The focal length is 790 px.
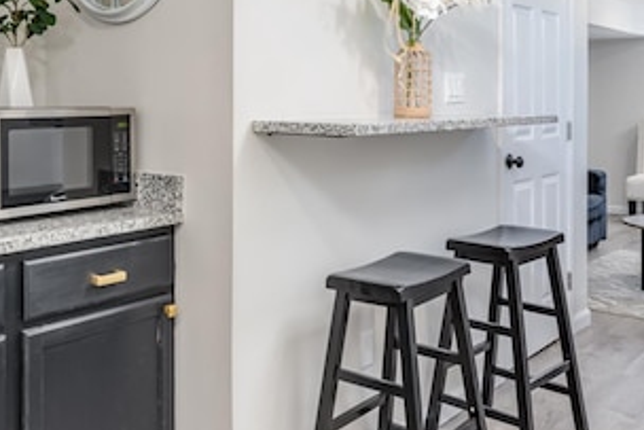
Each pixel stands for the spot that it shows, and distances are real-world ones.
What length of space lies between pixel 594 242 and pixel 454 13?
172 inches

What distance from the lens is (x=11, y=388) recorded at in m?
1.75

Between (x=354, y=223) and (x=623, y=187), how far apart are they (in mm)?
7471

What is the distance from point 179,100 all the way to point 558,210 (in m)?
2.46

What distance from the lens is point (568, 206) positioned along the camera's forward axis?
13.8 ft

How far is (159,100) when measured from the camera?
218 cm

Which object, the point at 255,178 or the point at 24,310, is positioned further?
the point at 255,178

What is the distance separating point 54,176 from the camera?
2.02 metres

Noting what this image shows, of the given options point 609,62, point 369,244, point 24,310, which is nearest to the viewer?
point 24,310

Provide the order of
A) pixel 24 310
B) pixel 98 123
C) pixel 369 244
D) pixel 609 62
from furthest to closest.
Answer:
pixel 609 62 > pixel 369 244 > pixel 98 123 > pixel 24 310

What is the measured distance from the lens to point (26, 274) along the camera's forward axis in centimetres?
176

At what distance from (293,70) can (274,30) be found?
140mm

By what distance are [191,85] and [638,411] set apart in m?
2.33

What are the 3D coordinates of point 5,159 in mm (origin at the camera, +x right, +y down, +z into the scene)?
(-779, -133, 1863)

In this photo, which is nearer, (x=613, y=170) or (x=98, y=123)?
(x=98, y=123)

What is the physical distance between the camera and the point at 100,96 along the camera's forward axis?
2.30 m

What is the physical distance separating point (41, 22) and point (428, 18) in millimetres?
1181

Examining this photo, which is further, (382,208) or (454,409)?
(454,409)

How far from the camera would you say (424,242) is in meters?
2.96

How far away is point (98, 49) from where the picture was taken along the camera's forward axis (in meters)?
2.30

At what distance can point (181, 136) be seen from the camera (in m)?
2.14

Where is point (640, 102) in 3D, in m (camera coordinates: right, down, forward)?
(3.37, -1.24, 9.19)

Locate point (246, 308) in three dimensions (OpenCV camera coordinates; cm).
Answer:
(-20, 25, 213)
